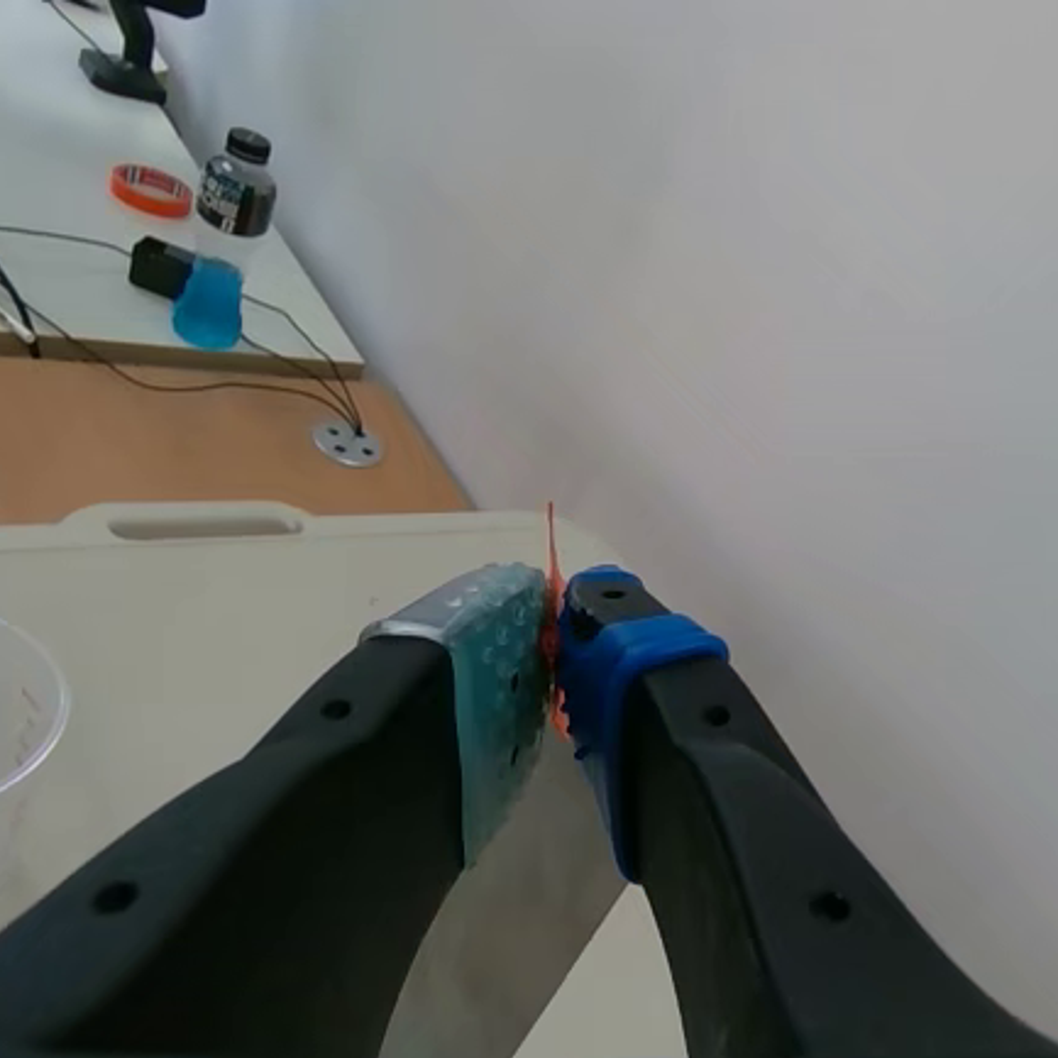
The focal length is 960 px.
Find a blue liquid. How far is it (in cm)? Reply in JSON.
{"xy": [206, 316], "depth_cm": 99.7}
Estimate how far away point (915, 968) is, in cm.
6.1
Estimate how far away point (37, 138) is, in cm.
115.7
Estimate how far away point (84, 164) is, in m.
1.160
